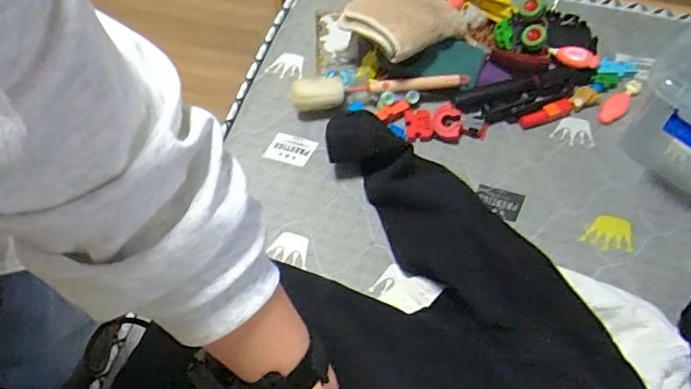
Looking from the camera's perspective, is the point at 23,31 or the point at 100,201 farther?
the point at 100,201

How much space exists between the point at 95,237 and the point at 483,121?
62.2 cm

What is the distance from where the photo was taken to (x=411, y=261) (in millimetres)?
657

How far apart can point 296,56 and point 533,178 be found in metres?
0.434

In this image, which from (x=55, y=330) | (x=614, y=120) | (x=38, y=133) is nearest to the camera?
(x=38, y=133)

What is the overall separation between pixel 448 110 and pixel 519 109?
11.1 centimetres

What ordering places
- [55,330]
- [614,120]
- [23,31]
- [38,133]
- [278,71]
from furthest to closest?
[278,71] > [614,120] > [55,330] > [38,133] > [23,31]

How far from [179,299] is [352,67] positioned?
2.007 ft

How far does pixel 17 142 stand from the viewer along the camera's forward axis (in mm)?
140

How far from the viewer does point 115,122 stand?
0.691 ft

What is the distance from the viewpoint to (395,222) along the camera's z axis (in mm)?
683

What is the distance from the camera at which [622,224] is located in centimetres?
66.7

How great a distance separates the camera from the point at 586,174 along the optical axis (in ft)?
2.335

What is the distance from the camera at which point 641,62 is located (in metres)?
0.782

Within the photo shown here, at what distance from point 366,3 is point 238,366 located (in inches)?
23.31

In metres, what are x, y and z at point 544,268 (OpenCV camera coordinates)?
(0.238, 0.088, 0.585)

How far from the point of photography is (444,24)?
719 mm

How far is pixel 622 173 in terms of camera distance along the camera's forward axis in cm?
70.8

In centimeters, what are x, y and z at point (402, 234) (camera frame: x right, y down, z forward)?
(7.8, 5.5, 67.5)

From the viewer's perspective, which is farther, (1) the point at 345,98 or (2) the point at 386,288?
(1) the point at 345,98

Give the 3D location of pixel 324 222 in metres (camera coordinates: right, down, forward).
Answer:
(-0.029, 0.040, 0.702)

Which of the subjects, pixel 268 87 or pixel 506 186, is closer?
pixel 506 186

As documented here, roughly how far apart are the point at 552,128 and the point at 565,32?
170 mm
